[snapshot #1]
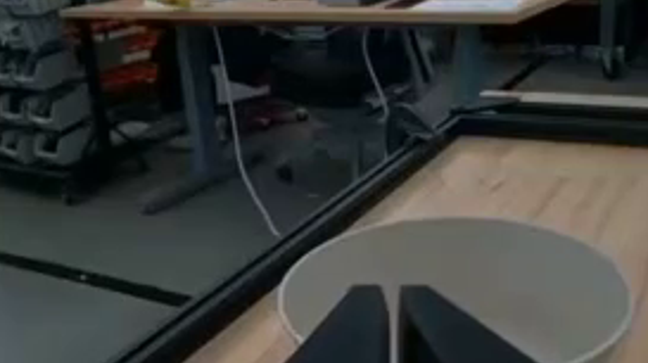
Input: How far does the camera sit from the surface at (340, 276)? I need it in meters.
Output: The camera sees the surface at (340, 276) at a depth of 0.42 m.
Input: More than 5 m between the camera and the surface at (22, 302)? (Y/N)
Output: N.
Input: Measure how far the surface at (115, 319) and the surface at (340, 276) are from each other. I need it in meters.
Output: distance from the surface at (115, 319) to the surface at (340, 276) is roughly 1.99 m
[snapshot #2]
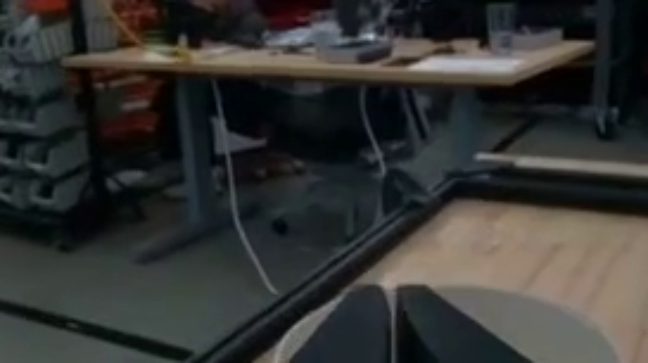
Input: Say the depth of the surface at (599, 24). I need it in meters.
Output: The surface at (599, 24) appears at a camera distance of 4.16 m.
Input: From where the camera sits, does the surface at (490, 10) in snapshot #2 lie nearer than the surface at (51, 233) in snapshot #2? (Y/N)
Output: Y.
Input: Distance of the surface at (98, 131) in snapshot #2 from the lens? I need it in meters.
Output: The estimated depth of the surface at (98, 131) in snapshot #2 from the camera is 3.37 m.
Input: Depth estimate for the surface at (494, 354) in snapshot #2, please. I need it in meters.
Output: Seen from the camera, the surface at (494, 354) in snapshot #2 lies at a depth of 0.08 m.
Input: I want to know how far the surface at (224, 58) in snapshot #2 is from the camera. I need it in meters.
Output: From the lens, the surface at (224, 58) in snapshot #2 is about 2.60 m away.
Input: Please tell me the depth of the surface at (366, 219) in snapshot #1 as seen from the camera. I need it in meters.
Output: In camera coordinates, the surface at (366, 219) in snapshot #1 has a depth of 0.63 m.
